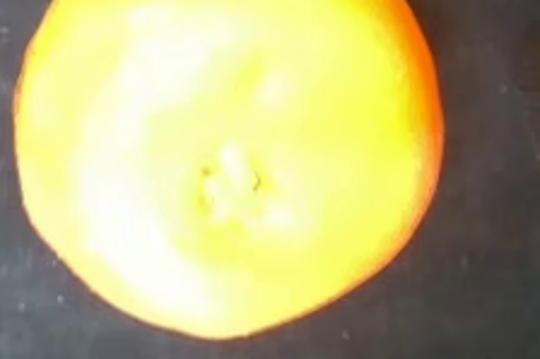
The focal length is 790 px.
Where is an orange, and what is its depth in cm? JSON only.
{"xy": [232, 114], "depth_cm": 11.3}
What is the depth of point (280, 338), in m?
0.192
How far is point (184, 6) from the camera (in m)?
0.112
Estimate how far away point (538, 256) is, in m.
0.182
